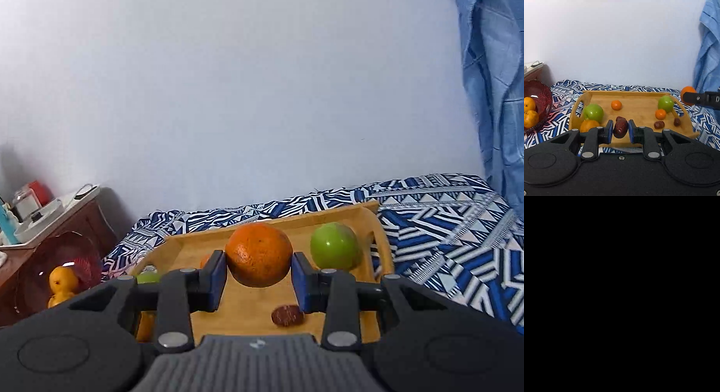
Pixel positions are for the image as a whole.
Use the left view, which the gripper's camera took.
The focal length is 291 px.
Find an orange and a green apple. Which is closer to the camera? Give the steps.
Orange: at (259, 254), depth: about 13.4 cm
Green apple: at (334, 246), depth: about 30.4 cm
Depths: 13.4 < 30.4
Answer: orange
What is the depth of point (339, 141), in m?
0.553
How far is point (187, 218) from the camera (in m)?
0.654
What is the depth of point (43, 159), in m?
0.789
